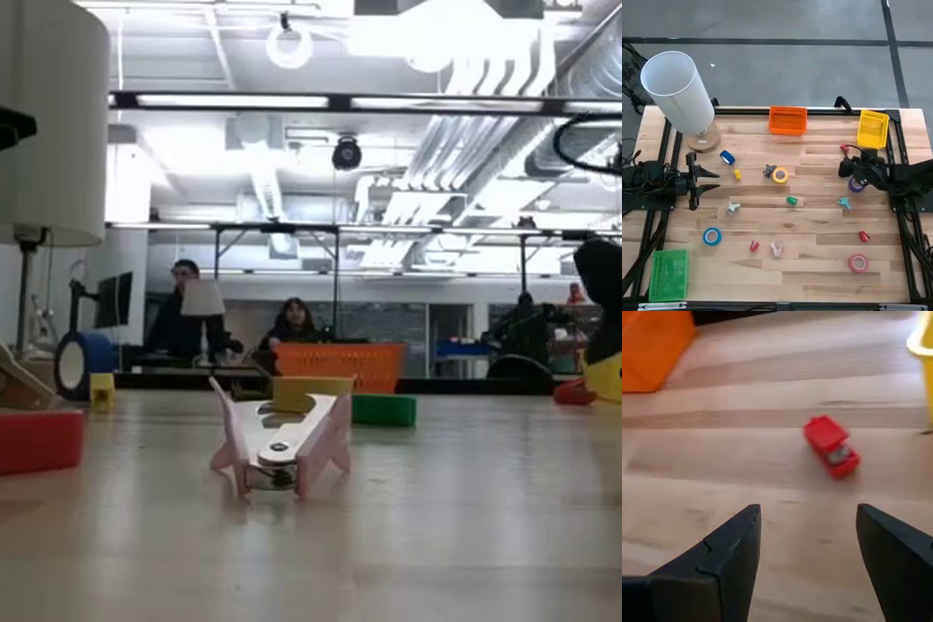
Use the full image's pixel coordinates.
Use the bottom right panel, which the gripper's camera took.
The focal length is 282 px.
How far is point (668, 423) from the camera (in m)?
0.231
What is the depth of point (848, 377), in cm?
19.4
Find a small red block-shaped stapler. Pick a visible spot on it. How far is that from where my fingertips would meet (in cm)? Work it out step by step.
Where the fingertips would meet: at (814, 515), depth ≈ 10.9 cm
Small red block-shaped stapler: at (832, 446), depth ≈ 14.0 cm
Ahead = object depth - fingertip depth = 14.0 - 10.9 = 3.1 cm
Right of the fingertips ≈ 1.2 cm
Down from the fingertips ≈ -2.9 cm
Total distance = √(ahead² + right² + down²) = √(3.1² + 1.2² + (-2.9)²) = 4.4 cm
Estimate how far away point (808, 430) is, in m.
0.151
